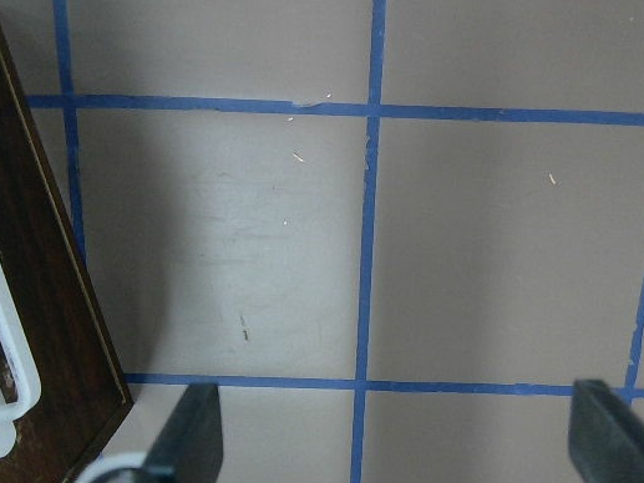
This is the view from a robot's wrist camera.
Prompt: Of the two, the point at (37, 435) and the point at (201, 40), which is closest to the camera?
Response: the point at (37, 435)

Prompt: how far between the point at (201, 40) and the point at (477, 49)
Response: 20.9 cm

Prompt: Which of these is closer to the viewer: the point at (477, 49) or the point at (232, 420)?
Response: the point at (477, 49)

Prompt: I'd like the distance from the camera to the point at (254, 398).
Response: 51.8 cm

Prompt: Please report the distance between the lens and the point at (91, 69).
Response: 45.8 cm

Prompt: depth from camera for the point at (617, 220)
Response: 46.4 cm

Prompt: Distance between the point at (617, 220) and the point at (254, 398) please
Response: 34.3 cm

